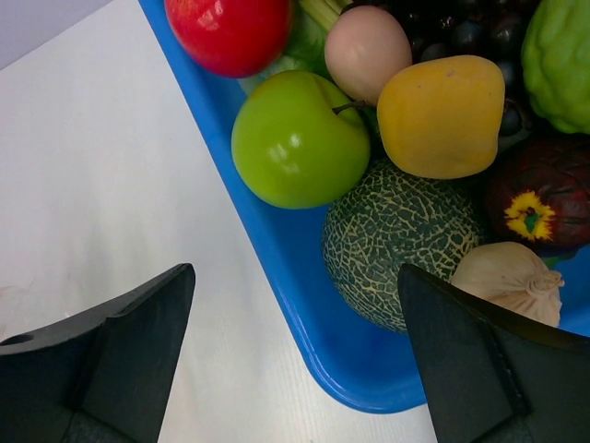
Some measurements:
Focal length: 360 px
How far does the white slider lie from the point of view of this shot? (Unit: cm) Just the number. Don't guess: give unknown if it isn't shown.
unknown
the depth at the point at (152, 350)? (Unit: cm) Just the number.
10.8
In this picture, how far from the camera is the green apple? (Unit: cm) Just the number. Don't guess: give unknown if it isn't shown.
18.8
Where in the image can you see a garlic bulb? Don't guess: give unknown if it isn't shown.
(512, 277)
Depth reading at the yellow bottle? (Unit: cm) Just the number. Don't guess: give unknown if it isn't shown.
unknown
I need to know which of the point at (277, 187) and the yellow fruit is farther from the camera. Don't guess: give unknown if it isn't shown.
point at (277, 187)
